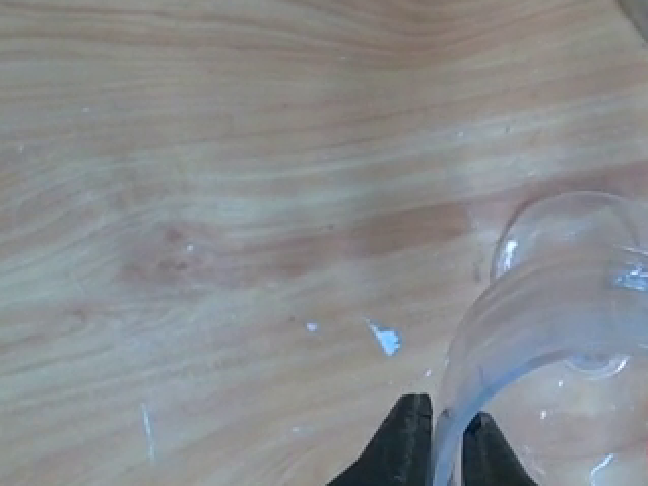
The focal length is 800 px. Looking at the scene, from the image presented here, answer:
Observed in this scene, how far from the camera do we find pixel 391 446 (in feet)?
0.38

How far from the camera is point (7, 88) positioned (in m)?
0.29

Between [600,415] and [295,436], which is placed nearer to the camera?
[600,415]

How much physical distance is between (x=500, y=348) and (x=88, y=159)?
0.634ft

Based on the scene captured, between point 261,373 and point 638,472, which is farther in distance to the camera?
point 261,373

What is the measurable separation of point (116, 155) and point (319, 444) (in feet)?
0.41

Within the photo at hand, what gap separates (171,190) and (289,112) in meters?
0.05

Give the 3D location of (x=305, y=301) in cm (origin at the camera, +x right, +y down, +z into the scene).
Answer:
(-0.6, 2.2, 29.6)

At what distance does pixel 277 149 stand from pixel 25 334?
0.359 ft

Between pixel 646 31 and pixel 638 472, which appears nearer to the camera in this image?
pixel 638 472

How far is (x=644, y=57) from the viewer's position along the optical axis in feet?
0.95

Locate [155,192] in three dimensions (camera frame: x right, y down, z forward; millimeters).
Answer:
(-57, -17, 291)

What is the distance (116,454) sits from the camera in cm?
30.0

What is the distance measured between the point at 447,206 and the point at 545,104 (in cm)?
5.2

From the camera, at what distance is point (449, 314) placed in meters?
0.30

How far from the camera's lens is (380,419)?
0.988ft

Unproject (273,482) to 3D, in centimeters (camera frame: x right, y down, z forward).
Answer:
(-1.9, 9.2, 30.3)

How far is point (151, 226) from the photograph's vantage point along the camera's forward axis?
292 mm

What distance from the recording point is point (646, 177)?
0.964 feet

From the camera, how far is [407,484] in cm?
9.9

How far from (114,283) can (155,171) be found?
4.2 cm
